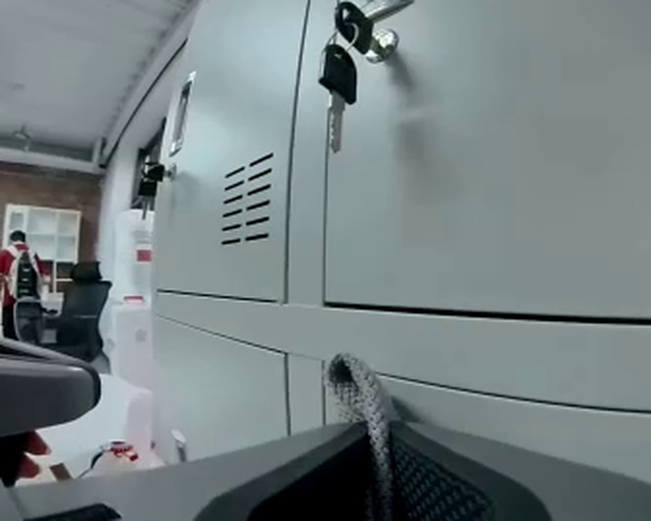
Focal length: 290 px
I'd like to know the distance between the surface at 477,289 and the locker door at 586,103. 0.086 m.
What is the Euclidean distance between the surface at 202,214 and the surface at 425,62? 0.224 m.
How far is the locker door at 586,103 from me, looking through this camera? 0.076 m.
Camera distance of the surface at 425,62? 0.124 m.
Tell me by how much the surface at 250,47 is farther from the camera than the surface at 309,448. 0.160 m.
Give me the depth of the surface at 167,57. 2.173 m.
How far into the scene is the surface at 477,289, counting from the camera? 0.103 m.
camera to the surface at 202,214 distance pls 0.271 m.
